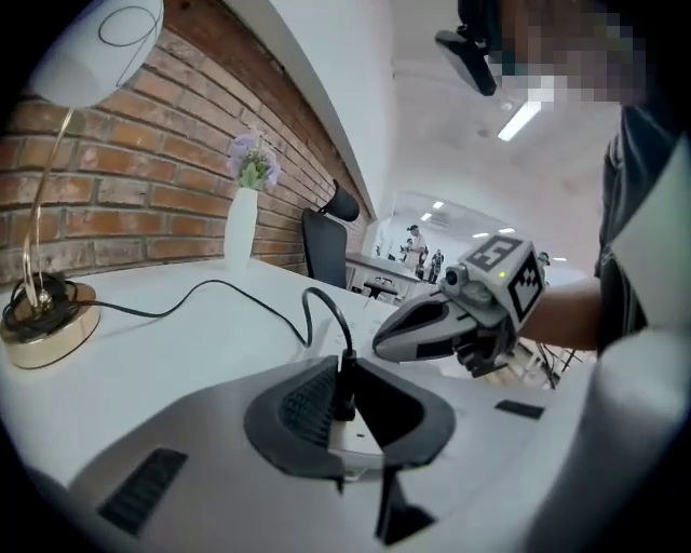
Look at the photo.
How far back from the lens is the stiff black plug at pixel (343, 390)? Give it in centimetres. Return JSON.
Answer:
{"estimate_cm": 10.1}
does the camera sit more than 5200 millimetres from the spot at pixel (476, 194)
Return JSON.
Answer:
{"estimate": false}
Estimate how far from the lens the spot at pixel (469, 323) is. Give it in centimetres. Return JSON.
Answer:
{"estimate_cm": 12.7}
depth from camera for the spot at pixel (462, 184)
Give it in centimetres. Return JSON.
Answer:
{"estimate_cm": 229.8}
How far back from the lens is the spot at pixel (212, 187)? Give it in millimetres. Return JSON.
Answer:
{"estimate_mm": 343}
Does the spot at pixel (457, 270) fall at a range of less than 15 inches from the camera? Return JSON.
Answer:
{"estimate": true}
